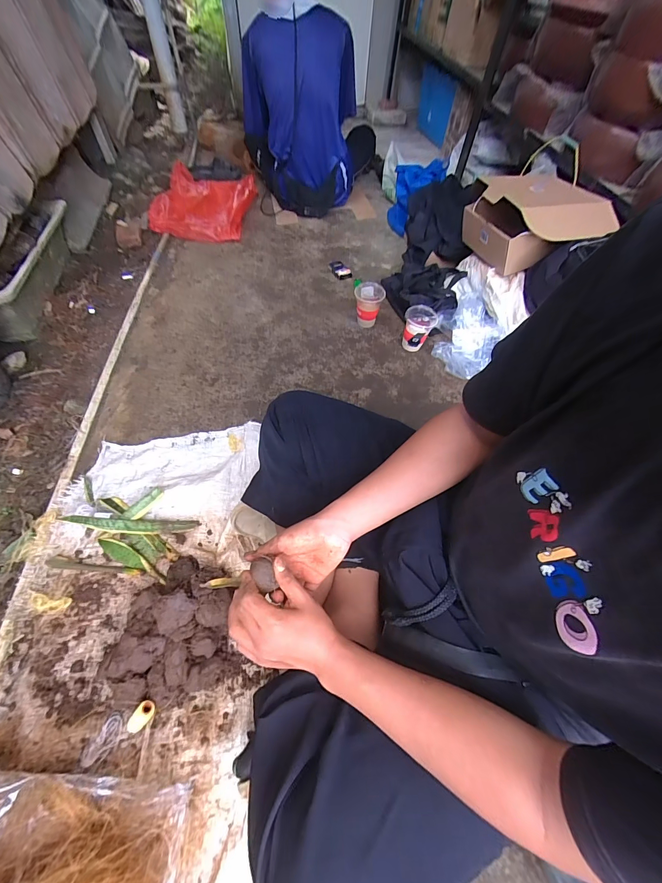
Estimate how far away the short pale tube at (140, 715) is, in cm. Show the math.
Edge pixels: (152, 701), (129, 733)
Real size: about 6.1 cm
Apparent size = sqrt((152 - 129)^2 + (733 - 701)^2) = 39 px
Focal length: about 340 px
Distance from the camera = focal length * real size / apparent size = 340 * 6.1 / 39 = 53.2 cm
